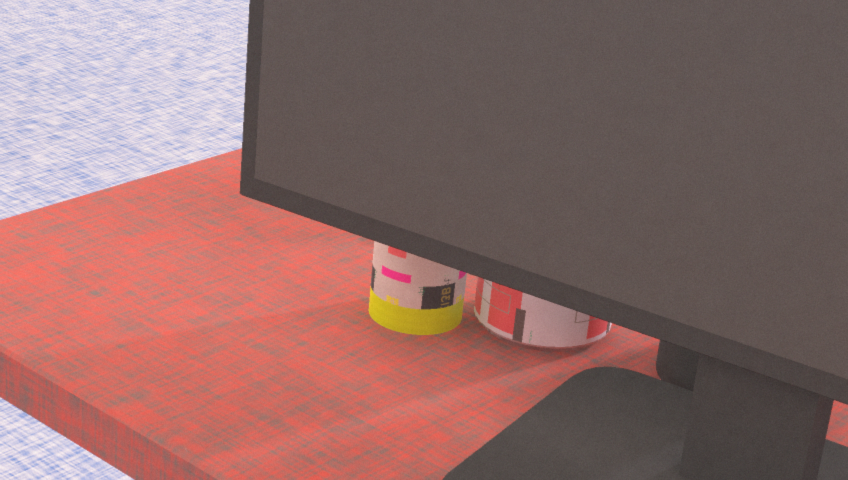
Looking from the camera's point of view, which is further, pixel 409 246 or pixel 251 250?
pixel 251 250

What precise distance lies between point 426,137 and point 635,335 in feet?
0.673

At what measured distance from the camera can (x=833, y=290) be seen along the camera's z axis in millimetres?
691

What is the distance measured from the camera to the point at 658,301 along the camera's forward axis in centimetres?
73.6

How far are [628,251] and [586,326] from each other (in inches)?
6.10

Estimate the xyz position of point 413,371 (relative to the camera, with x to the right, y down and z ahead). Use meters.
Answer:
(-0.005, 0.066, 0.858)

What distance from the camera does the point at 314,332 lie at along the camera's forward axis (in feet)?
2.909

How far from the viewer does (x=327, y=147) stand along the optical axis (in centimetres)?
80.8

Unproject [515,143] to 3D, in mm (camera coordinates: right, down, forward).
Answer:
(40, -42, 751)

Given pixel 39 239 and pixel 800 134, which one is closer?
pixel 800 134

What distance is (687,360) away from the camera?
85.2 centimetres

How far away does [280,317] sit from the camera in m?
0.899

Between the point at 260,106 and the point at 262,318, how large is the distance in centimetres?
12.8

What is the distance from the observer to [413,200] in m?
0.791

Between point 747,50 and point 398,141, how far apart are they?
0.178 meters

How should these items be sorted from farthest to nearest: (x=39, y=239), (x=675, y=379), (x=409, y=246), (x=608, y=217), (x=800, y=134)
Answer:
(x=39, y=239), (x=675, y=379), (x=409, y=246), (x=608, y=217), (x=800, y=134)

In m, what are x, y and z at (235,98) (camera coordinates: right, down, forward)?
(-0.395, -0.296, 3.585)

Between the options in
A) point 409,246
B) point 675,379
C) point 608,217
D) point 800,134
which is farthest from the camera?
point 675,379

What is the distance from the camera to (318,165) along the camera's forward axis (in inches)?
32.07

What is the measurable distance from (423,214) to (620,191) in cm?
10.4

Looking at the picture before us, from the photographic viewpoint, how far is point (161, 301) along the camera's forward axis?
90.3 centimetres

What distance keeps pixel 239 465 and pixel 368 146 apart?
0.519 ft

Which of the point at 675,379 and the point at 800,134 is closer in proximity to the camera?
the point at 800,134
